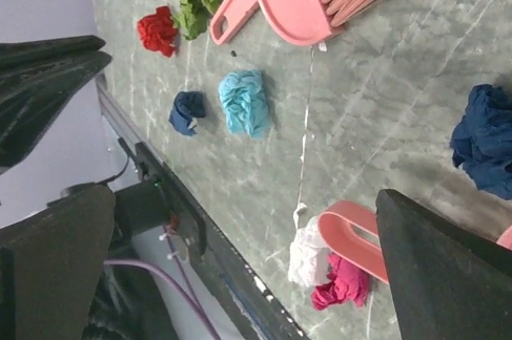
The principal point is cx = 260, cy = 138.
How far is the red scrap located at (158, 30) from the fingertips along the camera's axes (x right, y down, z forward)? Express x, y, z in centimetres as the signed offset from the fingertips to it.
(-8.9, -11.9, 27.5)
